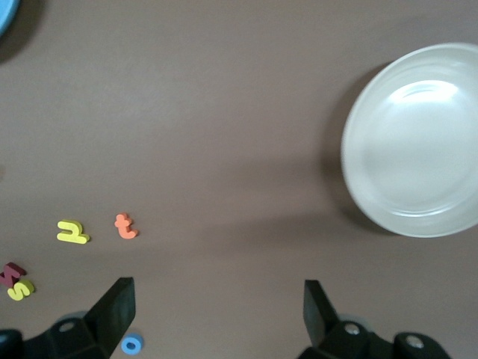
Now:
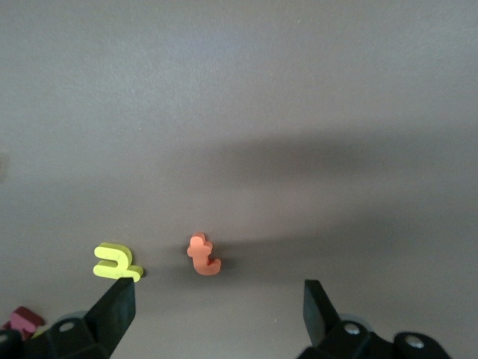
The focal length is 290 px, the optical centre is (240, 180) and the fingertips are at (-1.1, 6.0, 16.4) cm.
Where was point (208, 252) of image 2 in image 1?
[127, 224]
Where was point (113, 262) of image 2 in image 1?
[69, 231]
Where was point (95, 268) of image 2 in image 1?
[58, 235]
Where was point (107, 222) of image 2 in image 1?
[66, 206]
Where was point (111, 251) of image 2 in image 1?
[68, 224]
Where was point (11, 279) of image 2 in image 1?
[4, 244]
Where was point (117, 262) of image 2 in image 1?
[72, 231]
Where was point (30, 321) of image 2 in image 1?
[16, 271]
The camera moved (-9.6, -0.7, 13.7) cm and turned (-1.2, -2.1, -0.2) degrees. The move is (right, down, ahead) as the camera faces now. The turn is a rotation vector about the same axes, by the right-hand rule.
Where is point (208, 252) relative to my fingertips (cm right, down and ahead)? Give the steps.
Same point in image 1: (127, 224)
Lens distortion: small
Without the rotation = (127, 224) rotated by (1.2, 2.1, 0.2) degrees = (139, 217)
Shift in x = 139 - 208 = -69 px
Pixels from centre = 139 - 240 = -101 px
Depth = (focal length * move right - pixels from centre * move ahead) / shift = (290 * (-9.6) - (-101) * 13.7) / (-69) = (-2784 - (-1383.7)) / (-69) = -1400.3 / (-69) = 20.3 cm
Right of the camera = (x - centre x) * depth / focal length = (208 - 240) * 20.3 / 290 = -2.2 cm
Down from the camera = (y - centre y) * depth / focal length = (252 - 180) * 20.3 / 290 = 5.0 cm
From the fingertips = (right, down, depth) - fingertips = (-2.2, 5.0, 20.3) - (-1.1, 6.0, 16.4) = (-1.1, -1.0, 3.9) cm
Between the fingers? no
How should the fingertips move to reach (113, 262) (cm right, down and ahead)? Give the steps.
Same point in image 1: (69, 231)
Lens distortion: small
Without the rotation = (69, 231) rotated by (1.2, 2.1, 0.2) degrees = (83, 223)
Shift in y = 223 - 262 = -39 px
Pixels from centre = 223 - 180 = 43 px
Depth = (focal length * move down - pixels from centre * move ahead) / shift = (290 * (-0.7) - 43 * 13.7) / (-39) = (-203 - 589.1) / (-39) = -792.1 / (-39) = 20.3 cm
Right of the camera = (x - centre x) * depth / focal length = (113 - 240) * 20.3 / 290 = -8.9 cm
Down from the camera = (y - centre y) * depth / focal length = (262 - 180) * 20.3 / 290 = 5.7 cm
From the fingertips = (right, down, depth) - fingertips = (-8.9, 5.7, 20.3) - (-1.1, 6.0, 16.4) = (-7.8, -0.3, 3.9) cm
Between the fingers? no
